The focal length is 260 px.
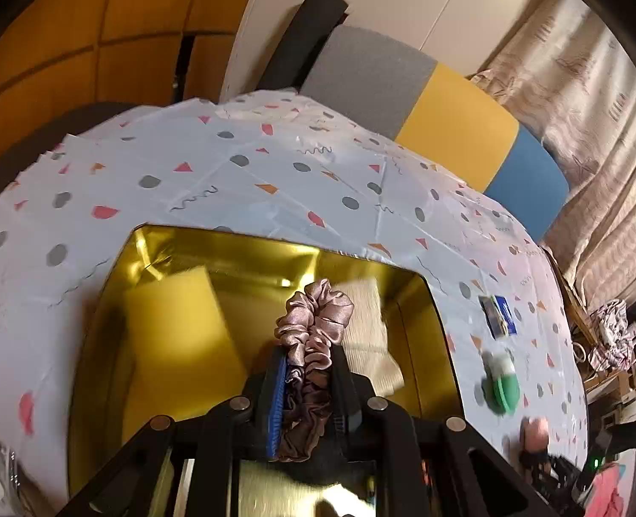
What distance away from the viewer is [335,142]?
0.493m

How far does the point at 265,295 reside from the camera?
0.758 feet

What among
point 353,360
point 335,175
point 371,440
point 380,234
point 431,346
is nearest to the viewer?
point 371,440

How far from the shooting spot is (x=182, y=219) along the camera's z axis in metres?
0.252

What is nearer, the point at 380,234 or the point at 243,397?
the point at 243,397

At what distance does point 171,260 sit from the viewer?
211 mm

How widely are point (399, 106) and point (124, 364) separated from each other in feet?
3.105

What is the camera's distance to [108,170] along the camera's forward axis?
25.8 cm

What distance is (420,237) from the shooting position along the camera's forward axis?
1.355ft

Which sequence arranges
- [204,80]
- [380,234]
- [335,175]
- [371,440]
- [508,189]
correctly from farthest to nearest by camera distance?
1. [204,80]
2. [508,189]
3. [335,175]
4. [380,234]
5. [371,440]

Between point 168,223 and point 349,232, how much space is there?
21.7cm

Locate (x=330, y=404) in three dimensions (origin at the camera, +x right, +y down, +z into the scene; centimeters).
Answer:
(0.5, 5.7, 9.1)

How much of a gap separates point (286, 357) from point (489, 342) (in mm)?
358

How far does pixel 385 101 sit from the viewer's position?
0.751 metres

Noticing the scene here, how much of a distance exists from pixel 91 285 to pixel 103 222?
8.2cm

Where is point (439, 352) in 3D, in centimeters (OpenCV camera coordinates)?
(11.1, 8.2, 20.6)

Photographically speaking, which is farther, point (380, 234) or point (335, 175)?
point (335, 175)

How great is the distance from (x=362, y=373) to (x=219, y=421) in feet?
0.468

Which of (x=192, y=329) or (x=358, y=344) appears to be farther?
(x=358, y=344)

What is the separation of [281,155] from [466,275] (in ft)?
1.215

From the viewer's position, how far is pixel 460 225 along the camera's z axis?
55.2 cm

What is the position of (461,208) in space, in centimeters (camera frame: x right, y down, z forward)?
(39.3, -14.6, 63.4)

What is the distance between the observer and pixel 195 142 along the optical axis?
1.165 ft
